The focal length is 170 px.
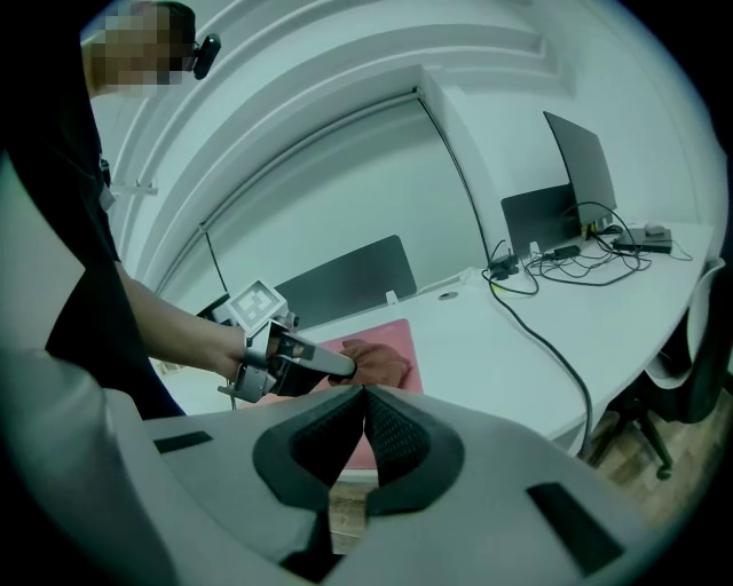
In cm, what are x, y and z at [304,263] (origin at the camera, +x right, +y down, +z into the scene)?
(-37.4, -20.4, 99.9)

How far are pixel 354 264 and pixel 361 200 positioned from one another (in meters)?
0.433

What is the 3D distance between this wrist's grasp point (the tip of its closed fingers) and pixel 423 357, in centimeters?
24.1

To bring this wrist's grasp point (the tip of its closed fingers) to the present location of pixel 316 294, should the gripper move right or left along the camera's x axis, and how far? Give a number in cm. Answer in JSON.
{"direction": "left", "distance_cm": 20.4}

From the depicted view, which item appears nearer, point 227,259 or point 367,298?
point 367,298

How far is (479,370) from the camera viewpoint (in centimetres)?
22.2

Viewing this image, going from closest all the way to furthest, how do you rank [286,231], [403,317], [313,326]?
[403,317]
[313,326]
[286,231]

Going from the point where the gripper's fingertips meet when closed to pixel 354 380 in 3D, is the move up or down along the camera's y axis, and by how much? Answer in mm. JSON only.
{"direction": "down", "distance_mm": 58}

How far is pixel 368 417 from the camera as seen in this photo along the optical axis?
0.100 metres

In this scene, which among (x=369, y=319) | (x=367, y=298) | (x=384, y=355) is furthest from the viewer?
(x=367, y=298)

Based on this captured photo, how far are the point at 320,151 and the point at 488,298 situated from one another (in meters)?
1.108

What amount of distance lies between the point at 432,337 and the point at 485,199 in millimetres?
726

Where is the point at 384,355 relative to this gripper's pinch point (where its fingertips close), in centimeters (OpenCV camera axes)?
(3.3, 3.0, 13.4)

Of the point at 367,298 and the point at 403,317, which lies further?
the point at 367,298

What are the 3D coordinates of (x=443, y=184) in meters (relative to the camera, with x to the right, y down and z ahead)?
(0.398, -0.581, 0.757)

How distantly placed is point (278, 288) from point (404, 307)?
55.9 centimetres

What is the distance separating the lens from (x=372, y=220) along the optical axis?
869 mm

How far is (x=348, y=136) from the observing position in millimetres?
763

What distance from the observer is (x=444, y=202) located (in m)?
0.780

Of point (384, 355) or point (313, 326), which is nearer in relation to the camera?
point (384, 355)

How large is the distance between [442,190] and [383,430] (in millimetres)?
1002

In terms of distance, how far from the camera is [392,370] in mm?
237

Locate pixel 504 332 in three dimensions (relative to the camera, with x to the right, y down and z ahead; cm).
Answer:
(25.6, 6.4, 26.8)

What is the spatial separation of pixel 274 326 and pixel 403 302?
526mm

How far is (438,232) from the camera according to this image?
0.828 meters

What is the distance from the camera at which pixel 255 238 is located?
1.015 meters

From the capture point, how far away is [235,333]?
19.2 centimetres
